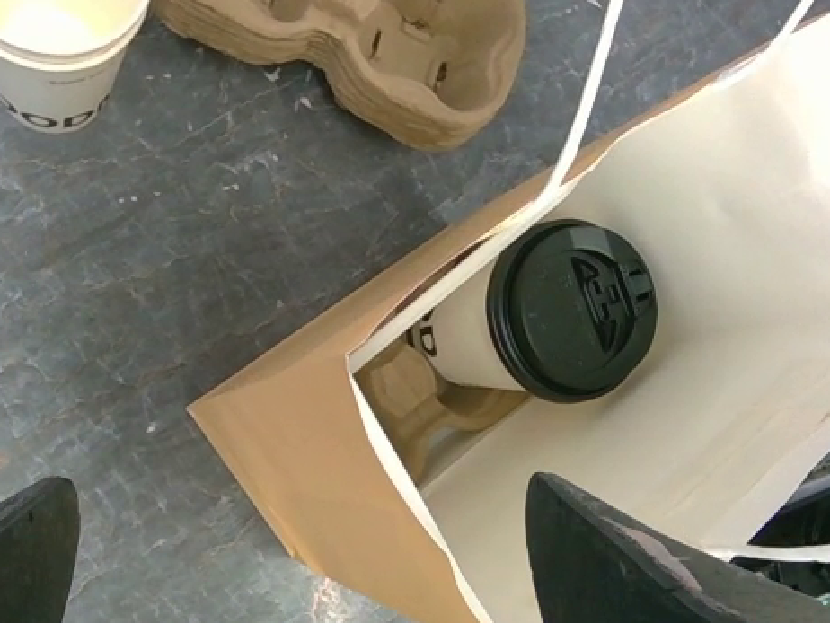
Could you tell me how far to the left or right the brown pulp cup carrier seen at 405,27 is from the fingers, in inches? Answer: right by 2.5 in
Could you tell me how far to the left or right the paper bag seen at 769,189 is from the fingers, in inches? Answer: right by 7.2 in
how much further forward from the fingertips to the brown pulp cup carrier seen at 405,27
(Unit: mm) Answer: around 389 mm
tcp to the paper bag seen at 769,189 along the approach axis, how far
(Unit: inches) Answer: around 6.8 in
